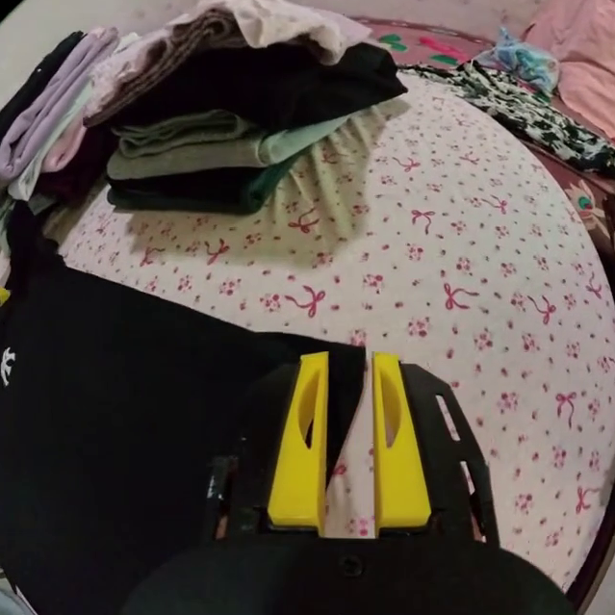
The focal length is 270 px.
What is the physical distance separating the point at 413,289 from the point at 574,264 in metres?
0.19

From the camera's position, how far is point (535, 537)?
9.8 centimetres

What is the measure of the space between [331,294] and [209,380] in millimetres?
113

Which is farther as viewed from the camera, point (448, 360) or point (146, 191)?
point (146, 191)

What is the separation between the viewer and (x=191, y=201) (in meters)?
0.27

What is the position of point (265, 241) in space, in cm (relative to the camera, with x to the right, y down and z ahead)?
(-3.9, -6.0, 24.4)

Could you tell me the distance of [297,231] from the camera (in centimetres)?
24.2

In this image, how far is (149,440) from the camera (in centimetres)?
17.9

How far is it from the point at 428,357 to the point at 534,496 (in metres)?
0.14

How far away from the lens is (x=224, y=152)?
211 millimetres

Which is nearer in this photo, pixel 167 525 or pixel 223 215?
pixel 167 525

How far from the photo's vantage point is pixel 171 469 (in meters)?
0.17

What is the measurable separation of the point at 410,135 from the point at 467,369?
0.29m

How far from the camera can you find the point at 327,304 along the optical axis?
206 mm

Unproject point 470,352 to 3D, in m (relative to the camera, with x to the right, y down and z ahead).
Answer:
(0.118, 0.030, 0.171)

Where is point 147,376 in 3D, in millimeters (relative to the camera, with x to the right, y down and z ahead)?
(-135, 52, 201)

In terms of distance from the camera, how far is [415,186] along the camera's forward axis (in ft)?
0.82

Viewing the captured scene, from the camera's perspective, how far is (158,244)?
271 millimetres

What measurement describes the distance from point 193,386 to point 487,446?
0.22 m

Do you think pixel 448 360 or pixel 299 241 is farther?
pixel 299 241
